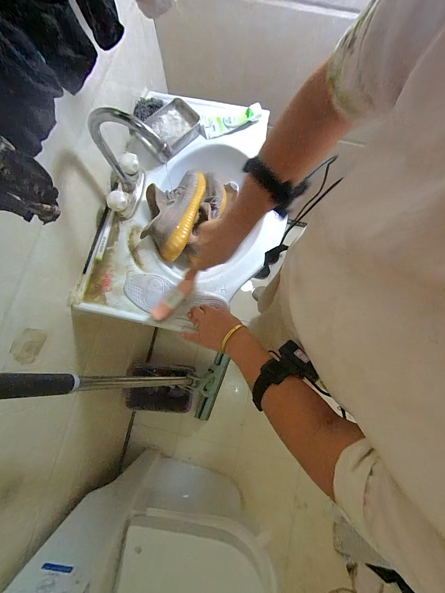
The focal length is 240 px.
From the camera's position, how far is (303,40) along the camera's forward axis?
591 mm

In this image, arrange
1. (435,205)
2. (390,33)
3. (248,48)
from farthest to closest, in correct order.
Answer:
1. (248,48)
2. (390,33)
3. (435,205)

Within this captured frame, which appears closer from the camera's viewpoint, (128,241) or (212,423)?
(128,241)

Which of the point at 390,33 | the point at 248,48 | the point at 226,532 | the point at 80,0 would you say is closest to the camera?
the point at 390,33

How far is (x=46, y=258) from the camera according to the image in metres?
0.434

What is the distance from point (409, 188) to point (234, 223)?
0.263 meters

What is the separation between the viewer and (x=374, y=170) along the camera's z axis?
0.203m

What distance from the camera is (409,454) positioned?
148 mm

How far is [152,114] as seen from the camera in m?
0.596

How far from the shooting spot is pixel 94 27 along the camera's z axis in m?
0.295

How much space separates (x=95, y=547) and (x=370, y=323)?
0.849m

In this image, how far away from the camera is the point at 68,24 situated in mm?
240

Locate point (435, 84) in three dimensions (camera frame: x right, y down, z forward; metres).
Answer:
(0.125, -0.124, 0.140)

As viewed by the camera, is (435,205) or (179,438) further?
(179,438)

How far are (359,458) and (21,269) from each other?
0.512 metres

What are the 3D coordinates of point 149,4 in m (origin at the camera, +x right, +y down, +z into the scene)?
(-0.104, -0.414, 0.339)

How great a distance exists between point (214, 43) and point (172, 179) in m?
0.368

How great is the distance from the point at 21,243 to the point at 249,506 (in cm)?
132.4

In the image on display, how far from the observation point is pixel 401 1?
0.549 feet

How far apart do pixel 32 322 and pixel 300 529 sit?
4.529ft

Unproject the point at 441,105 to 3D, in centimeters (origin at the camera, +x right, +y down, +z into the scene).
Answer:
(12.7, -11.1, 13.9)

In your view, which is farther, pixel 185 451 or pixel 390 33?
pixel 185 451

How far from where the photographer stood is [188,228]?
0.542 metres
